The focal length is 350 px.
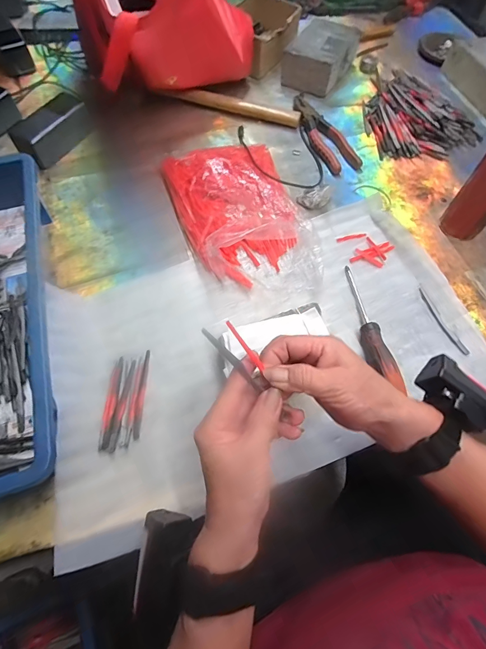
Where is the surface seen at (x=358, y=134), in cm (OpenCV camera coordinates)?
(20.8, -34.2, 62.7)

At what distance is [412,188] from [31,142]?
1.991 ft

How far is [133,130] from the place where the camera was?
621mm

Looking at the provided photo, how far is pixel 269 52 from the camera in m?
0.68

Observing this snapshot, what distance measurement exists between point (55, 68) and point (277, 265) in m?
0.64

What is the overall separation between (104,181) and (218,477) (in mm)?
498

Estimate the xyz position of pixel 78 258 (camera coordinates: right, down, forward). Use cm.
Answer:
(-23.2, -9.3, 49.1)

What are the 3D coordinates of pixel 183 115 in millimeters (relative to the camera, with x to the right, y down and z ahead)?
(-109, -383, 639)

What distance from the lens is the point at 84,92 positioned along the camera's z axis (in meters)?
0.63

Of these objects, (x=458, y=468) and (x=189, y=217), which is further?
(x=189, y=217)

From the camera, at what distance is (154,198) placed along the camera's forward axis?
1.746 ft

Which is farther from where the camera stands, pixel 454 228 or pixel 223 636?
pixel 454 228

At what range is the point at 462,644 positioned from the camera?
200mm

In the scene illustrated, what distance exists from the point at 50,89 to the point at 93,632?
2.820ft

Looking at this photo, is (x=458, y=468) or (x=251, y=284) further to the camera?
(x=251, y=284)

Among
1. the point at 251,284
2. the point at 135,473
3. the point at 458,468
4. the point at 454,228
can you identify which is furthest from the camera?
the point at 454,228

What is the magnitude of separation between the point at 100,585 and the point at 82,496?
0.20 metres

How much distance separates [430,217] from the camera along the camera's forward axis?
0.54 meters

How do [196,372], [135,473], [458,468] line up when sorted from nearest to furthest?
[458,468]
[135,473]
[196,372]

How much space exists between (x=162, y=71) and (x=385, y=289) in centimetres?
48.8

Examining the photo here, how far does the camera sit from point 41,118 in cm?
55.9

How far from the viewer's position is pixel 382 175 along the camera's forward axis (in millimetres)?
582

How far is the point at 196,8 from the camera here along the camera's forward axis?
18.91 inches
